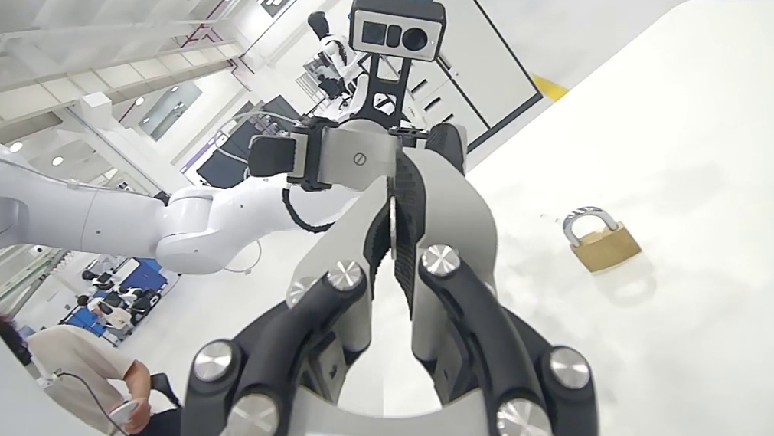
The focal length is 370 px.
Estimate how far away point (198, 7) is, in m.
5.60
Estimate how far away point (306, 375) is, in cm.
7.0
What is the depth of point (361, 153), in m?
0.24
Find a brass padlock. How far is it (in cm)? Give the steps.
Pixel: (610, 244)
Endpoints: (574, 253), (620, 223)
Span in pixels = √((620 - 574)² + (253 - 223)²) = 55 px
True span ≈ 4.2 cm
Depth = focal length · true span / span in pixels = 370 · 4.2 / 55 = 28.3 cm
